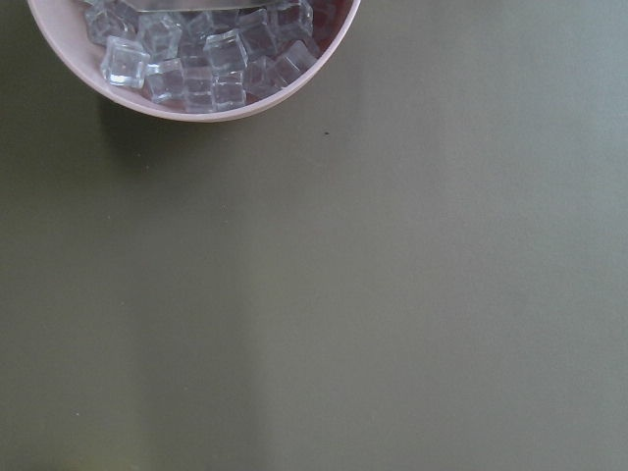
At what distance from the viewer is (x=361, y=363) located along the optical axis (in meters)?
0.359

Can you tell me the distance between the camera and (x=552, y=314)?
35.9 centimetres

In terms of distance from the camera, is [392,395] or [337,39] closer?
[337,39]

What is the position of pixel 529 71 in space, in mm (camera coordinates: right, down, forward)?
(168, -128, 355)

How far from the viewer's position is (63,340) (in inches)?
14.04

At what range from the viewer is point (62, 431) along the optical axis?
0.358 metres

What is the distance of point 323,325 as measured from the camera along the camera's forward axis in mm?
358

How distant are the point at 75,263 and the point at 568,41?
424 millimetres

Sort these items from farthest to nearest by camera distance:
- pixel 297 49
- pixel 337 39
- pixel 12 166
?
1. pixel 12 166
2. pixel 297 49
3. pixel 337 39

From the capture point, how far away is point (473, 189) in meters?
0.356

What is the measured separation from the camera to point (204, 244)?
356 millimetres

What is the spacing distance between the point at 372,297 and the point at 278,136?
0.146 meters

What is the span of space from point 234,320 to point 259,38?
0.207m

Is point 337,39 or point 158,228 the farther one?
point 158,228

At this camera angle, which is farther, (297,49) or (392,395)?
(392,395)

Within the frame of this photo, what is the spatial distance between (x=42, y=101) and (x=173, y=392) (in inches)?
9.81

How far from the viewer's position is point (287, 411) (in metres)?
0.359

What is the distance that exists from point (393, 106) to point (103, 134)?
0.746ft

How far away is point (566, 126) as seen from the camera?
356 mm

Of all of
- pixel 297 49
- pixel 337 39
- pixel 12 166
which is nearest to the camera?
pixel 337 39

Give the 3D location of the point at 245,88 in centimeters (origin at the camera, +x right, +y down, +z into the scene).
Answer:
(-4.6, -9.5, 29.8)

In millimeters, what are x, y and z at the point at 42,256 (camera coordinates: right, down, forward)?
(-213, 18, 355)

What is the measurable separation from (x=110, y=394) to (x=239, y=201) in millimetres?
184
